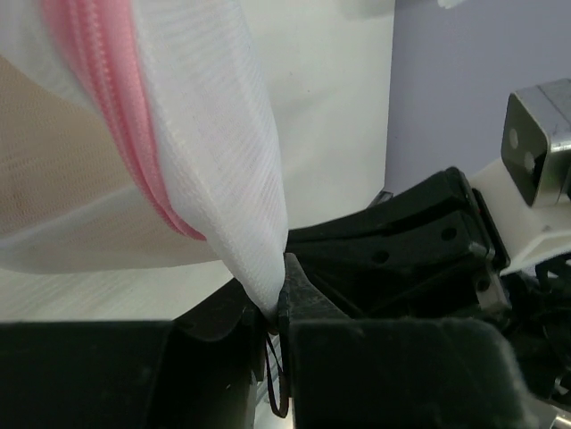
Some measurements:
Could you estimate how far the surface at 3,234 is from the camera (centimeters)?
about 15.8cm
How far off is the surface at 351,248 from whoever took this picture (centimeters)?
about 18.0cm
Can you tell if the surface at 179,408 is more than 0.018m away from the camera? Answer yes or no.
yes
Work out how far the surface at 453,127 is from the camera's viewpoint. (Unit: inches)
about 24.6in
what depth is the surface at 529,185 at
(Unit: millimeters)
about 150mm
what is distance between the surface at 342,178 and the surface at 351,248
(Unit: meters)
about 0.339m
